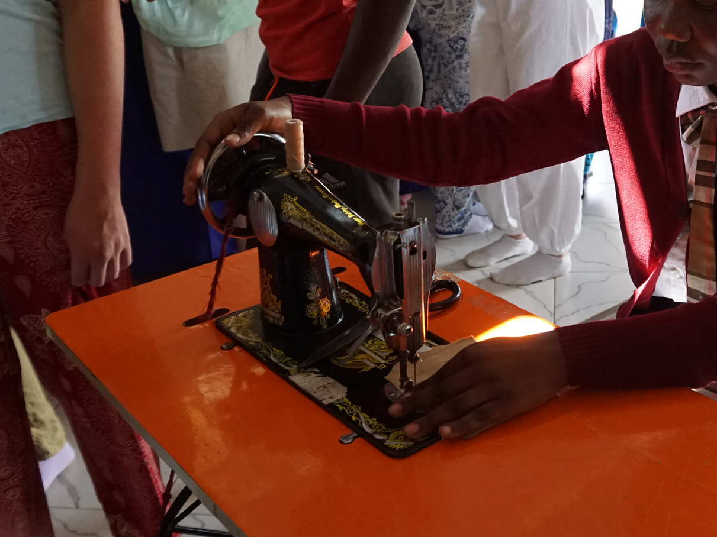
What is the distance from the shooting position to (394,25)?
1.50m

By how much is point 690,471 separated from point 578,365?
16 centimetres

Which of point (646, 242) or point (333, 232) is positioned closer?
point (333, 232)

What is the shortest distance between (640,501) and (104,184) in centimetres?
84

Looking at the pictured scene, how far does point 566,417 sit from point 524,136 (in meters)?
0.55

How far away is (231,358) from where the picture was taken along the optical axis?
1097 mm

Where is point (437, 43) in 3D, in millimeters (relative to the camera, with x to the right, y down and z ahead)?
(263, -750, 2915)

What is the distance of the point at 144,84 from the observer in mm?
2567

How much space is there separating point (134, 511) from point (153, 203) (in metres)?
1.42

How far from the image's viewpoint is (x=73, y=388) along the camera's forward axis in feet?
4.62

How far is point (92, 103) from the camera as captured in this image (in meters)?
1.26

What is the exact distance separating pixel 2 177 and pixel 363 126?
0.49 meters

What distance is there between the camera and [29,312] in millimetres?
1354

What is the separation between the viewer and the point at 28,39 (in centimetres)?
122

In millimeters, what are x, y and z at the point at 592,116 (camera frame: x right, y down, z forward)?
(353, -230, 1294)

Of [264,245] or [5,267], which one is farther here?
[5,267]

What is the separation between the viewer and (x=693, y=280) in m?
1.14

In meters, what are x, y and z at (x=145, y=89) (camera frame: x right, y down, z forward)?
(-0.59, -0.51, 2.58)

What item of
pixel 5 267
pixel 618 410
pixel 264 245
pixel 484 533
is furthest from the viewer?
pixel 5 267

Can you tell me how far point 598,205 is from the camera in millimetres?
3542

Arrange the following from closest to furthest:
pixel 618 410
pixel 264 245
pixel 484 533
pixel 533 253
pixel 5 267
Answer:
pixel 484 533 < pixel 618 410 < pixel 264 245 < pixel 5 267 < pixel 533 253

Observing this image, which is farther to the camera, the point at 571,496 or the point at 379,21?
the point at 379,21

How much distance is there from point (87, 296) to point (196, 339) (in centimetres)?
32
